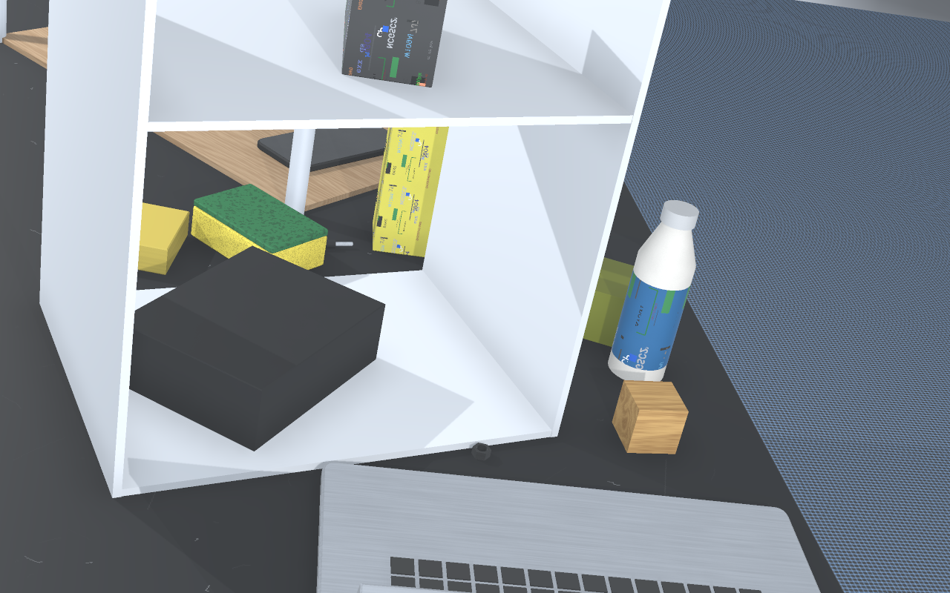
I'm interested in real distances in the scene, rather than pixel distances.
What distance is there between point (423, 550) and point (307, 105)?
0.310 metres

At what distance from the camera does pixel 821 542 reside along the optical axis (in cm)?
256.3

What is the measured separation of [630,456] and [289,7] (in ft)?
1.449

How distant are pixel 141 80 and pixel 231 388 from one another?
0.908 feet

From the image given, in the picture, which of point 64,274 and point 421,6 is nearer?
point 421,6

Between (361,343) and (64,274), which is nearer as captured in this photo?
(64,274)

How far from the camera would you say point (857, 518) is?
265.1cm

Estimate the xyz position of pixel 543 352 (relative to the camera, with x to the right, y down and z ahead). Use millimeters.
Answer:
(55, 45, 1106)

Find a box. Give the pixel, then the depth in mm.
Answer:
[251,345], 1030 mm

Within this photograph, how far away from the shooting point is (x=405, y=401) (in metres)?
1.101

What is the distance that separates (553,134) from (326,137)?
0.491m

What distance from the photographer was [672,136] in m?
4.246

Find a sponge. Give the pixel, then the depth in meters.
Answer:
(257, 226), 1.244 meters

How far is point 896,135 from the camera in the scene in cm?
463.5

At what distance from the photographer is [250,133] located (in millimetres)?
1497

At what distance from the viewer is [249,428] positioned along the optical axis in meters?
1.000

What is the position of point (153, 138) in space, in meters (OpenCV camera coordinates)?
(-0.341, -0.168, 1.455)

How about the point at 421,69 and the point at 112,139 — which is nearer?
the point at 112,139

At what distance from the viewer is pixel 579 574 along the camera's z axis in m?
0.946
